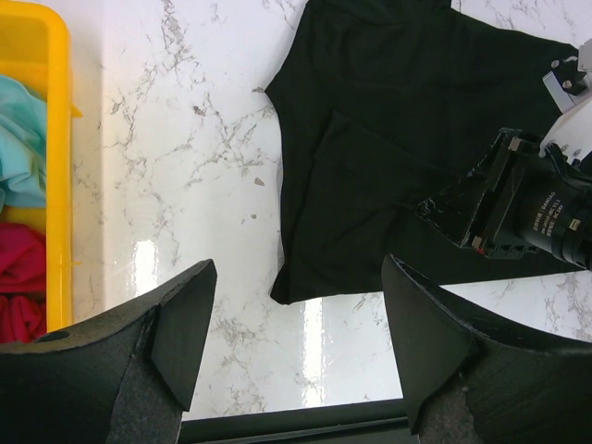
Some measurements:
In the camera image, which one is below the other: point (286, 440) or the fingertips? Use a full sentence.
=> Point (286, 440) appears below the fingertips in the camera image.
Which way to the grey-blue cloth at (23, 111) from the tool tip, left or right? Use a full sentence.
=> To grasp the grey-blue cloth at (23, 111), the jaws have to slide left.
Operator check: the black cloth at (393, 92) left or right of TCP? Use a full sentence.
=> Aligning the TCP with the black cloth at (393, 92) requires a shift to the right.
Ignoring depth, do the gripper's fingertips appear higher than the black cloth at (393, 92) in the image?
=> No.
